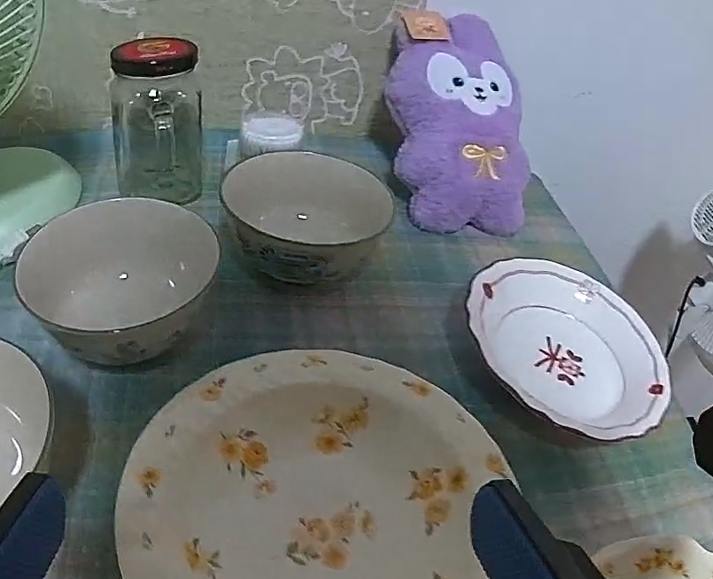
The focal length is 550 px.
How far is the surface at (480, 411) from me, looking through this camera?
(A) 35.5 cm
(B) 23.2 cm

A

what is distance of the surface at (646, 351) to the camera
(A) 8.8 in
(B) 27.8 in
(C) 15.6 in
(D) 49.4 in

C

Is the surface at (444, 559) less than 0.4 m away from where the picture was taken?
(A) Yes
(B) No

A

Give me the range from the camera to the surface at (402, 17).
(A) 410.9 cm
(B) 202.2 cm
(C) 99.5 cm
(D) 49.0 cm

D

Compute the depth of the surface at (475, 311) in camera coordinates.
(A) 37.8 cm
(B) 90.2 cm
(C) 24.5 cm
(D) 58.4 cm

A

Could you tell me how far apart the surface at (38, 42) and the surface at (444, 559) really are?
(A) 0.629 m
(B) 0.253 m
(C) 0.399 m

C

